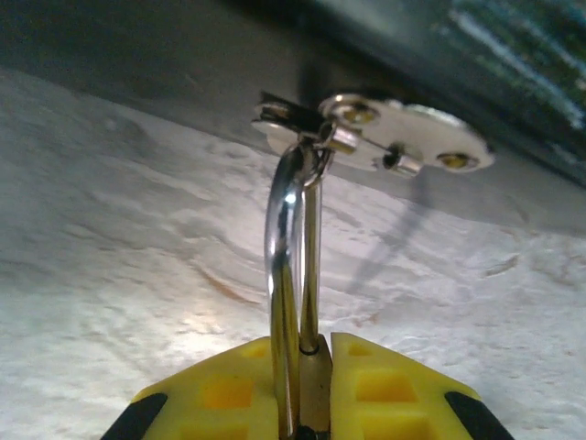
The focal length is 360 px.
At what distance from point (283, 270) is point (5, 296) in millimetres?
86

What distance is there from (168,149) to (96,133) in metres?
0.019

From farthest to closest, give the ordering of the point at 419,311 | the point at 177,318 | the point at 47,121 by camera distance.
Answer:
the point at 419,311, the point at 177,318, the point at 47,121

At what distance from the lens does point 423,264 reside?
0.501ft

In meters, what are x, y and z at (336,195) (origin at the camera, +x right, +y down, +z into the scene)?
(0.014, -0.009, 0.130)

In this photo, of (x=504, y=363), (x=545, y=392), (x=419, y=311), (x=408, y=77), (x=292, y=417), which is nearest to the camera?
(x=408, y=77)

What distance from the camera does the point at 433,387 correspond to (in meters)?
0.064

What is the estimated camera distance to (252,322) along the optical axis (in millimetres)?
123

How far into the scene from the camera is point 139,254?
105 millimetres

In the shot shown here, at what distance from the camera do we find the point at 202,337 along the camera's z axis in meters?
0.117

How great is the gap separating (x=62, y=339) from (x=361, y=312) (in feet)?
0.331

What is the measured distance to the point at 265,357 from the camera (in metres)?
0.078

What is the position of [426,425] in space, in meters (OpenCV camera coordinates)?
(0.020, 0.032, 0.056)

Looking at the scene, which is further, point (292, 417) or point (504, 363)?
point (504, 363)

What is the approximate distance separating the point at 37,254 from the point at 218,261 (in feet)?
0.160

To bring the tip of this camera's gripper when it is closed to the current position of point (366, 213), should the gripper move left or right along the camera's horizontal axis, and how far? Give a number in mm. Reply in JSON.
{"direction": "right", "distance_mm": 25}

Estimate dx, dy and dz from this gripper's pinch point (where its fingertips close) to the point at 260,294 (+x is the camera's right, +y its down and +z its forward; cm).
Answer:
(-1.4, -1.0, 3.0)

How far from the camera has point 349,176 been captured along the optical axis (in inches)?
4.95

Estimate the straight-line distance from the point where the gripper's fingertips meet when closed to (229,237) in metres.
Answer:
0.044

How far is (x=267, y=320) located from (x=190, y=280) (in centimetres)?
3.1

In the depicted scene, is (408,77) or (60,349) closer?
(408,77)

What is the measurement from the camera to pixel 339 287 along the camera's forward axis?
0.136m

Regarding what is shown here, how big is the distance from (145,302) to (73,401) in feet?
0.111

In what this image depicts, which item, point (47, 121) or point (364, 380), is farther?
point (47, 121)

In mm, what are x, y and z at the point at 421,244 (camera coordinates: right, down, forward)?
(52, 10, 151)

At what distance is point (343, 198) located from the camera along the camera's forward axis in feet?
0.433

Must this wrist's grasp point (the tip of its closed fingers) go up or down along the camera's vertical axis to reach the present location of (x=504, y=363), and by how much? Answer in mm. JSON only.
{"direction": "down", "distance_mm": 40}
